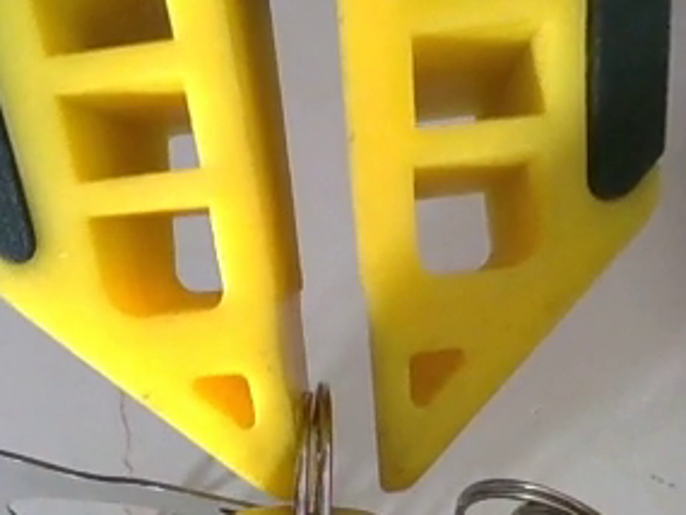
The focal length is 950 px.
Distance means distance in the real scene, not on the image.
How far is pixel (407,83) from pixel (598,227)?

21 mm

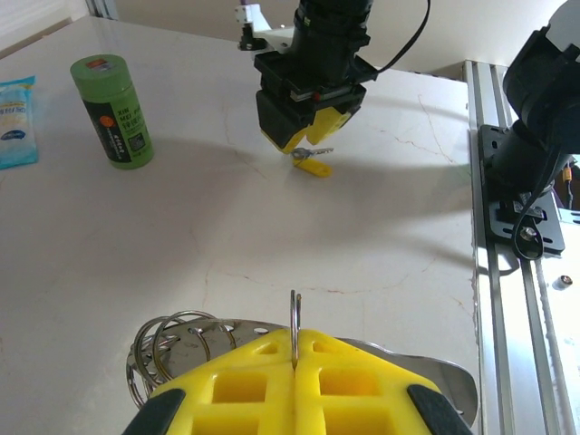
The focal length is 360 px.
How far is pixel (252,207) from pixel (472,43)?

504 mm

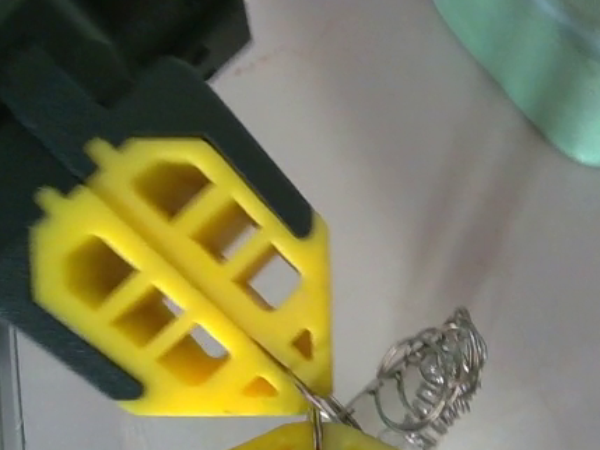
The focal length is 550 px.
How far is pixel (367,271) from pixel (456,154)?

101 mm

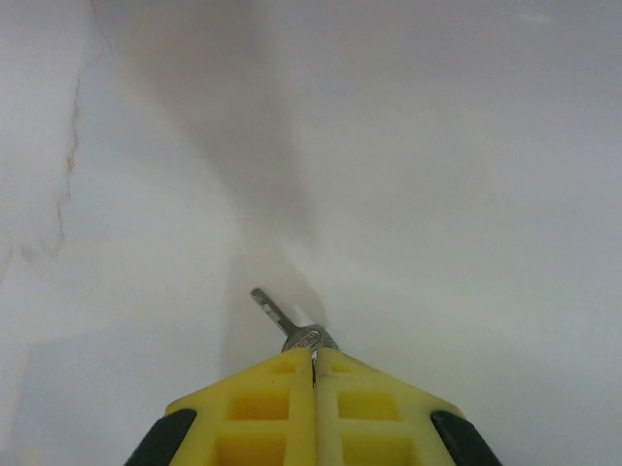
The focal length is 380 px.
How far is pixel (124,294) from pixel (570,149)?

156 mm

